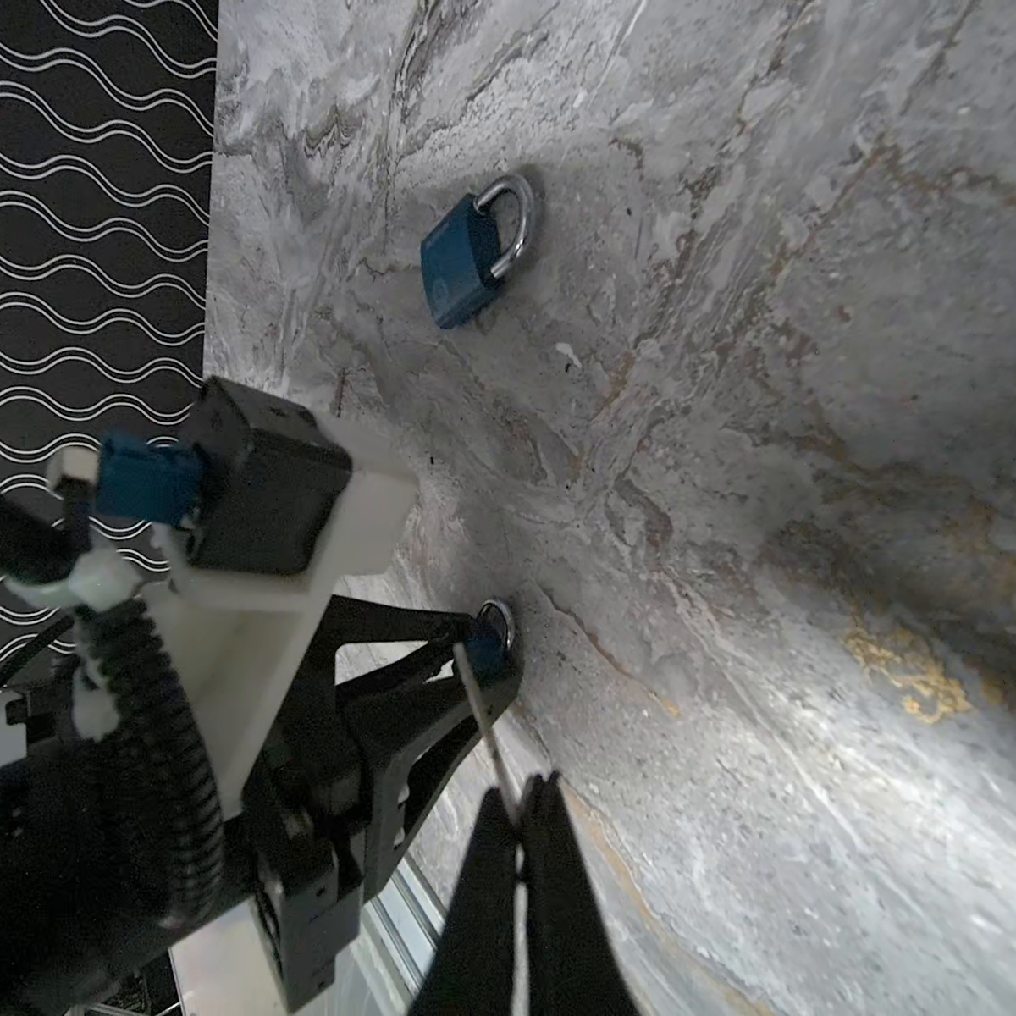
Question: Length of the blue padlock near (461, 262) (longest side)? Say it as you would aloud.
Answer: six centimetres

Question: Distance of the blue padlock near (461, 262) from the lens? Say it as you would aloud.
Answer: twenty-two centimetres

